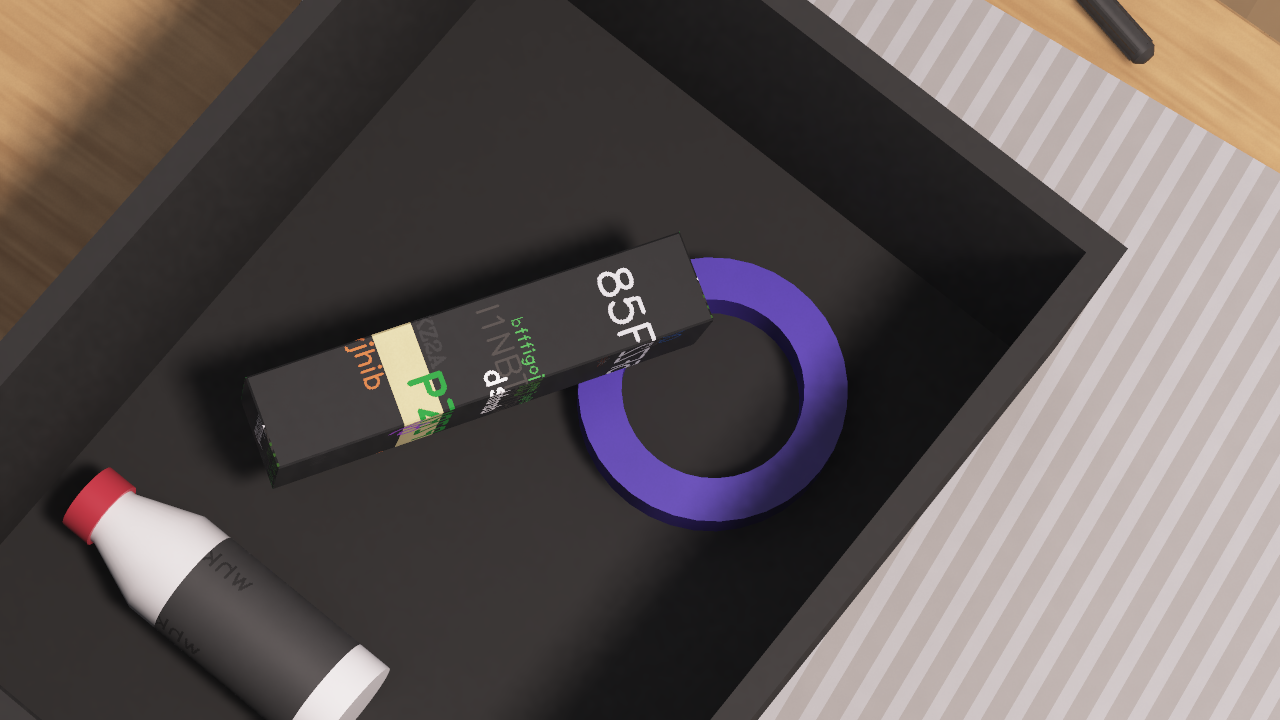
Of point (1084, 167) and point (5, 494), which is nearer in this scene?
point (5, 494)

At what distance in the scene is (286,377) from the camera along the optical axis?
1.24 m

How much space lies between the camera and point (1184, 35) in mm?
1389

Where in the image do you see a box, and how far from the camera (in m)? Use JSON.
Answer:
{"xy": [474, 359], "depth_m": 1.257}

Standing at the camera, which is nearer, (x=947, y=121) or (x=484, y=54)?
(x=947, y=121)

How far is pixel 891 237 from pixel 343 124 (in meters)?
0.23

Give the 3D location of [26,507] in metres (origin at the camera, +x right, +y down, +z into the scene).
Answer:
(-0.253, 0.061, 1.310)

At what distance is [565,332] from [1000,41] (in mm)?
255

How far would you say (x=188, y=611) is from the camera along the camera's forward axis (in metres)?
1.27

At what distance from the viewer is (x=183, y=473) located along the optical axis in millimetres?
1325

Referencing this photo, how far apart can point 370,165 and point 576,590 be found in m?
0.20

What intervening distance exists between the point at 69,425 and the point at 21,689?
11.3 cm

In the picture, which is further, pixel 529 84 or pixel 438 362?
pixel 529 84

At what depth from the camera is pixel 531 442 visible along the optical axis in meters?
1.33

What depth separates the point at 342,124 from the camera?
132.5cm

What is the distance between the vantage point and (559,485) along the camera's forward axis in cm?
132.9

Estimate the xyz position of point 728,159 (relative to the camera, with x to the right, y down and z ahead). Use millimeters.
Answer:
(38, -86, 1364)

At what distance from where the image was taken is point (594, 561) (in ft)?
4.34
